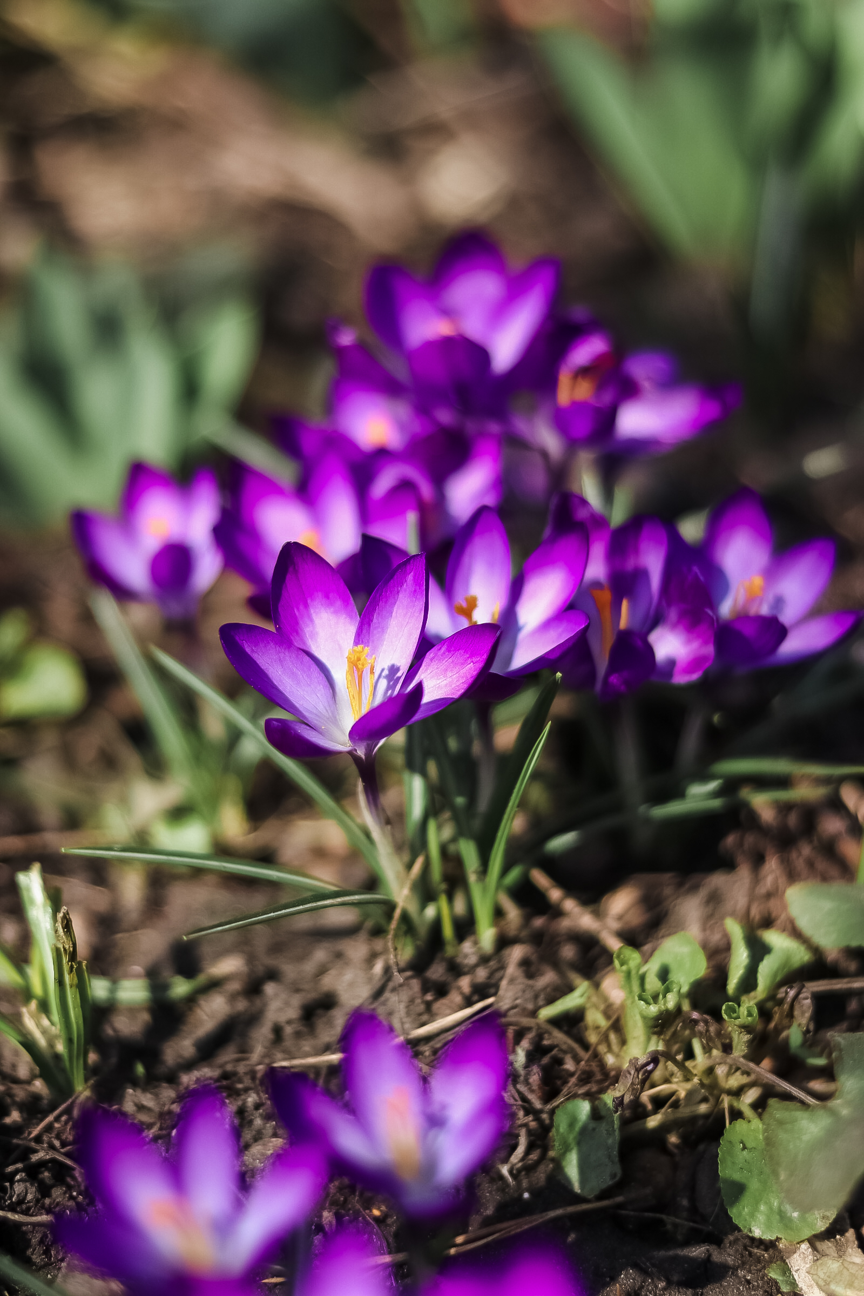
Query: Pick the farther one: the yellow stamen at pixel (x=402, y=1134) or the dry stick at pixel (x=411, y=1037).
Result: The dry stick
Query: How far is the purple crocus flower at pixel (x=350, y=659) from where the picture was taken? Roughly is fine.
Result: ~12 inches
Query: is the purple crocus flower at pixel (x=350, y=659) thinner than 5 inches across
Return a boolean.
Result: True
